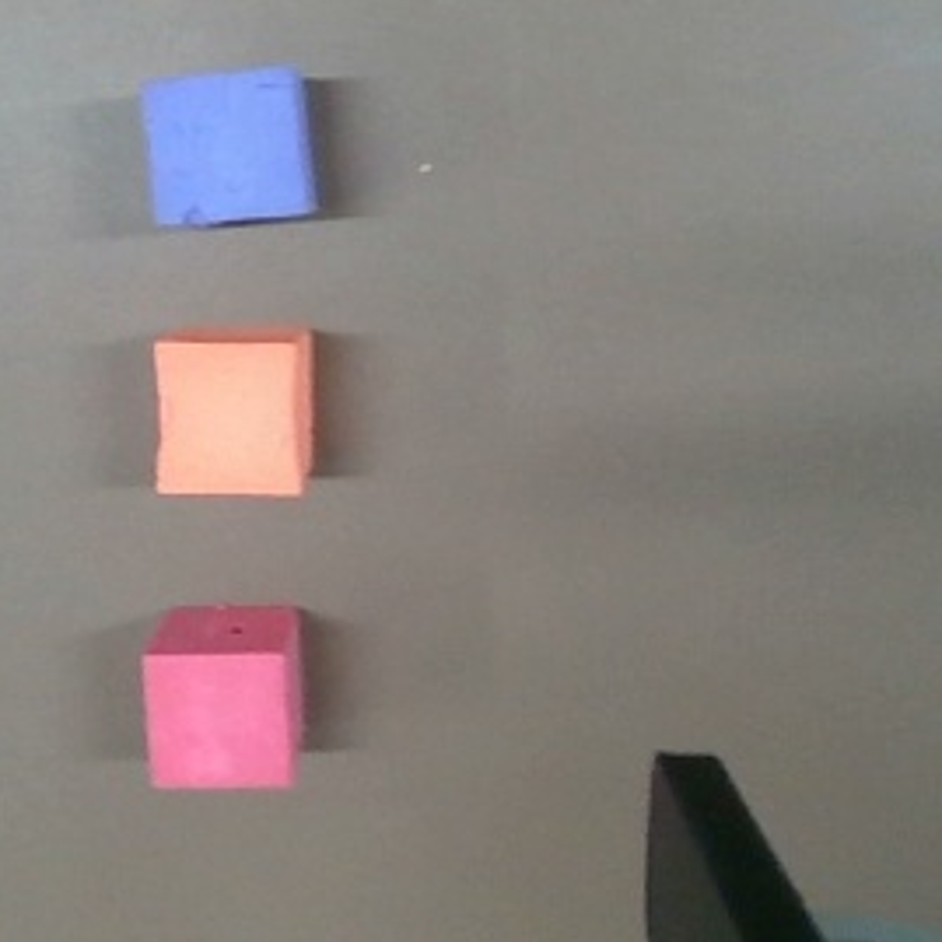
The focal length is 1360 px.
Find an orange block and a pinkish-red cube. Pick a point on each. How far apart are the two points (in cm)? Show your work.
Orange block: at (229, 418), depth ≈ 55.0 cm
Pinkish-red cube: at (225, 702), depth ≈ 56.6 cm
Gap in the image plane ≈ 12.0 cm
Depth gap = 56.6 - 55.0 = 1.6 cm
Straight-line distance = √(gap in the image plane² + depth gap²) = √(12.0² + 1.6²) = 12.1 cm
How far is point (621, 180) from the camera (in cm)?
58.9
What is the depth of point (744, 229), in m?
0.587
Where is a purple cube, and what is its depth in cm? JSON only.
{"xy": [229, 148], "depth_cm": 53.9}
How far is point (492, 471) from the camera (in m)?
0.606
